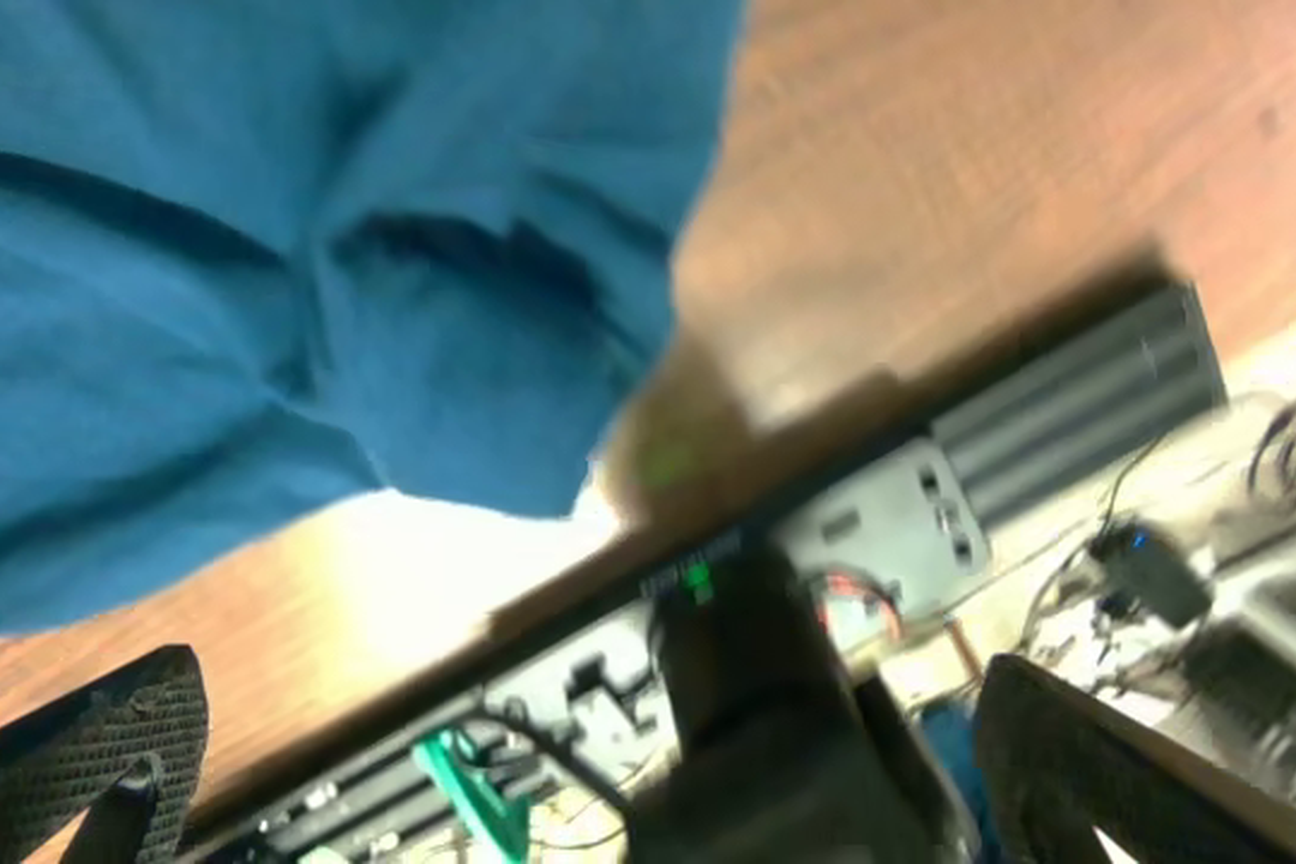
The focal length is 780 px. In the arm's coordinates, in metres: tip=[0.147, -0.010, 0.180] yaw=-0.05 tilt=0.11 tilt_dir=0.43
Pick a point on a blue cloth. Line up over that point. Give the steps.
Blue cloth: at (253, 238)
Going straight down, the gripper lands at: (544, 370)
Offset right in the image ≈ -0.093 m
Offset up in the image ≈ 0.031 m
Image right, in the arm's axes = (cos(yaw), sin(yaw)) = (cos(-0.05), sin(-0.05)) = (0.999, -0.050)
Image up, in the arm's axes = (-sin(yaw), cos(yaw)) = (0.050, 0.999)
Move = offset right · image right + offset up · image up = -0.093 · (0.999, -0.050) + 0.031 · (0.050, 0.999) = (-0.091, 0.036) m
Target = tip + move = (0.147, -0.010) + (-0.091, 0.036) = (0.056, 0.026) m
Distance to move = √((-0.091)² + 0.036²) = 0.098 m
Already lined up (within 0.02 m)? 0.098 ≥ 0.02, so no
